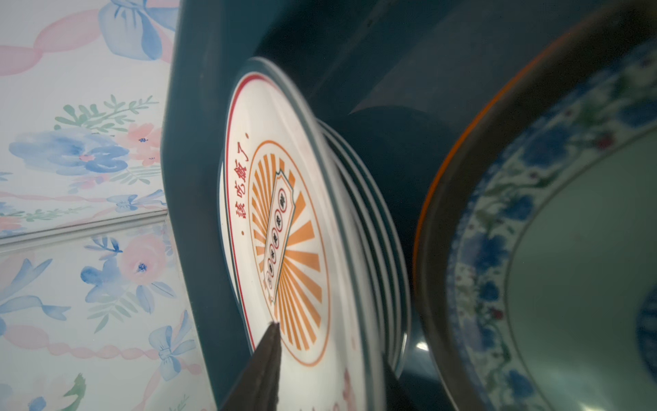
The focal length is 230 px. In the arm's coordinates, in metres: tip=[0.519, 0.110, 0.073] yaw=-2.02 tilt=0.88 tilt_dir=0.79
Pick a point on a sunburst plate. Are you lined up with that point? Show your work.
Sunburst plate: pixel (284, 220)
Going straight down, the gripper lands at: (329, 327)
Gap right in the image ≈ -0.042 m
Gap up in the image ≈ 0.035 m
Image right, in the arm's axes = (cos(yaw), sin(yaw)) = (cos(-2.02), sin(-2.02)) = (-0.434, -0.901)
Image up, in the arm's axes = (-sin(yaw), cos(yaw)) = (0.901, -0.434)
Move = gap right × image right + gap up × image up = -0.042 × (-0.434, -0.901) + 0.035 × (0.901, -0.434) = (0.050, 0.023) m
Target = tip + move = (0.519, 0.110) + (0.050, 0.023) = (0.569, 0.133) m
Distance to move = √(0.050² + 0.023²) = 0.055 m
Lined up (within 0.02 m)? 0.055 ≥ 0.02, so no
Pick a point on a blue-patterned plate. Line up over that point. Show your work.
Blue-patterned plate: pixel (533, 249)
Going straight down, the gripper lands at: (329, 327)
Gap right in the image ≈ 0.056 m
Gap up in the image ≈ 0.043 m
Image right, in the arm's axes = (cos(yaw), sin(yaw)) = (cos(-2.02), sin(-2.02)) = (-0.434, -0.901)
Image up, in the arm's axes = (-sin(yaw), cos(yaw)) = (0.901, -0.434)
Move = gap right × image right + gap up × image up = 0.056 × (-0.434, -0.901) + 0.043 × (0.901, -0.434) = (0.014, -0.069) m
Target = tip + move = (0.519, 0.110) + (0.014, -0.069) = (0.533, 0.041) m
Distance to move = √(0.014² + (-0.069)²) = 0.070 m
Lined up before moving (within 0.02 m)? 0.070 ≥ 0.02, so no
